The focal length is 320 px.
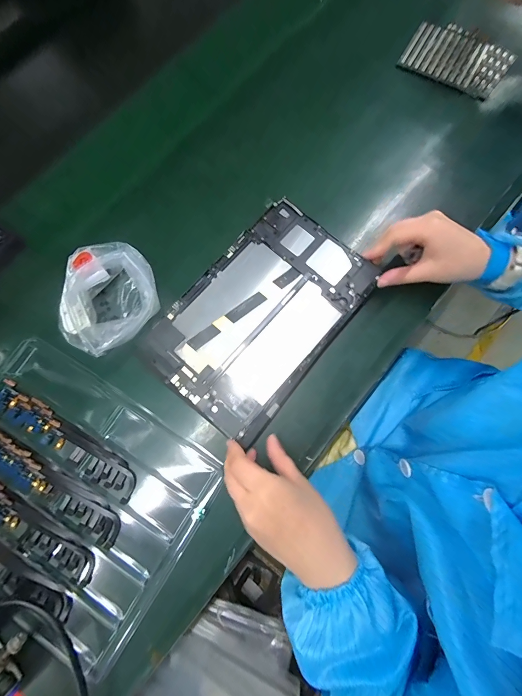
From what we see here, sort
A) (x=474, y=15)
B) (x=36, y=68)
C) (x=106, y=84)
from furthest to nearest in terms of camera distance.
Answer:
1. (x=106, y=84)
2. (x=36, y=68)
3. (x=474, y=15)

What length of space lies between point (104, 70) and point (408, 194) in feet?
2.798

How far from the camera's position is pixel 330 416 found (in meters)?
0.423

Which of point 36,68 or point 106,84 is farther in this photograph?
point 106,84

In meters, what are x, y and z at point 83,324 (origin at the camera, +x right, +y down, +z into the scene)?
(-0.186, -0.025, 0.332)

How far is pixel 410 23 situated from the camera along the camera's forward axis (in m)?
0.461

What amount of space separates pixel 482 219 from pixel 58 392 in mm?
550

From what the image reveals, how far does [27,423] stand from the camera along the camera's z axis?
0.338 m

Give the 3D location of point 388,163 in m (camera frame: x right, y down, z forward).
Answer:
(0.162, -0.236, 0.403)

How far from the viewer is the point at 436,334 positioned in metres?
1.090

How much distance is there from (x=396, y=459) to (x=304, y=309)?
0.673 feet

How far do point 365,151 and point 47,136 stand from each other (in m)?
0.824

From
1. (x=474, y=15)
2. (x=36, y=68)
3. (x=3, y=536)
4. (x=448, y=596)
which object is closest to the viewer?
(x=448, y=596)

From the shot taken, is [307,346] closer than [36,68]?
Yes

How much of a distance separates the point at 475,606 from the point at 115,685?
0.324m

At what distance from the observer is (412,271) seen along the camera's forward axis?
0.333m

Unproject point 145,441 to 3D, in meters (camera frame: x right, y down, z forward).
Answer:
(-0.123, 0.099, 0.337)

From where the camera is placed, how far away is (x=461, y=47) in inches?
17.45

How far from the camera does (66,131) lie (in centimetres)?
81.3

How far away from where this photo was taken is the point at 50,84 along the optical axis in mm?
755

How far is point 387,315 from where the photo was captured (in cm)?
41.2

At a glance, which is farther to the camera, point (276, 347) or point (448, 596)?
point (276, 347)

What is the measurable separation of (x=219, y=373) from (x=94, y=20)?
93.4 centimetres
